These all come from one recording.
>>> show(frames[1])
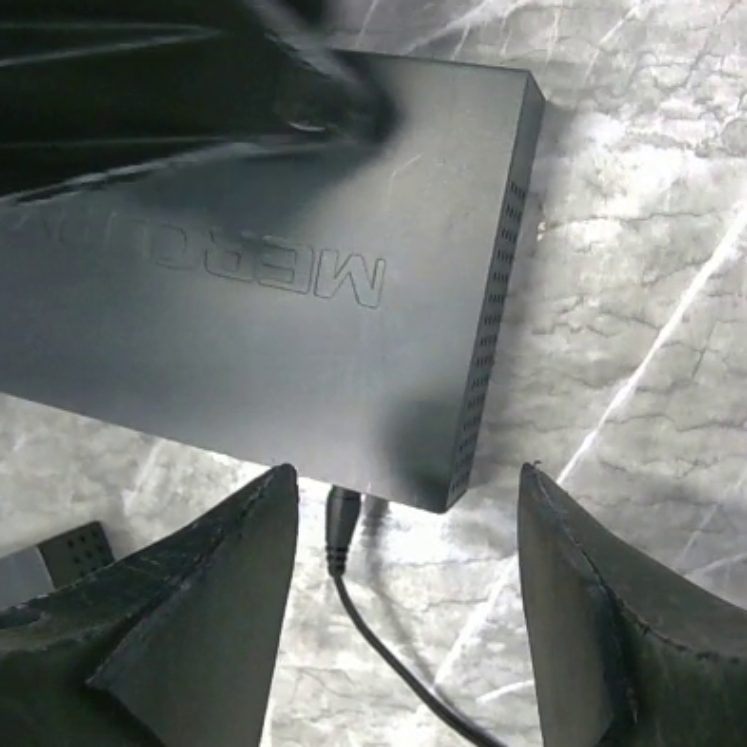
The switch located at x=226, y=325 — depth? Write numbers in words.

Seven inches.

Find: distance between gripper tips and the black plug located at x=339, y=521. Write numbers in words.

Two inches.

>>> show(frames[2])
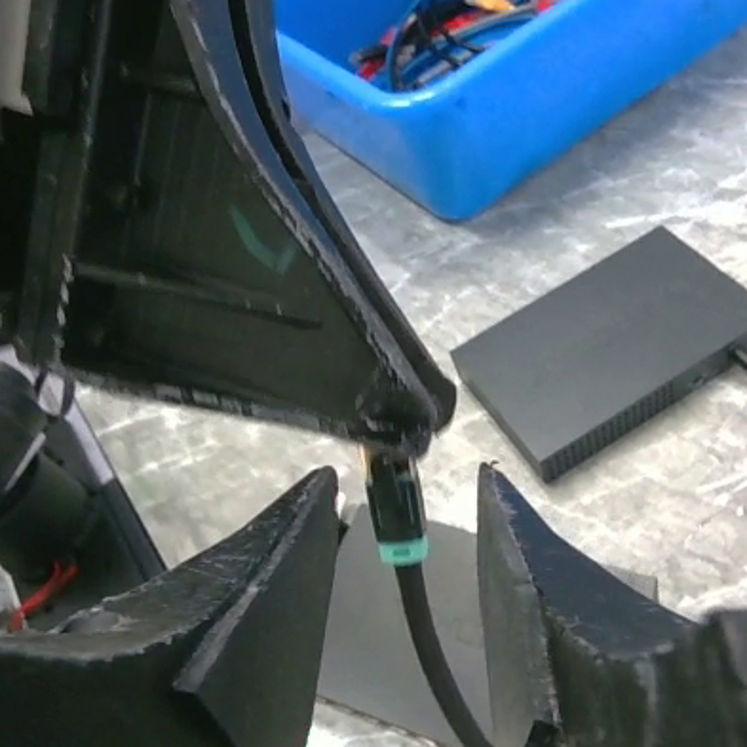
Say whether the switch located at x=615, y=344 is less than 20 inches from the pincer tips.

Yes.

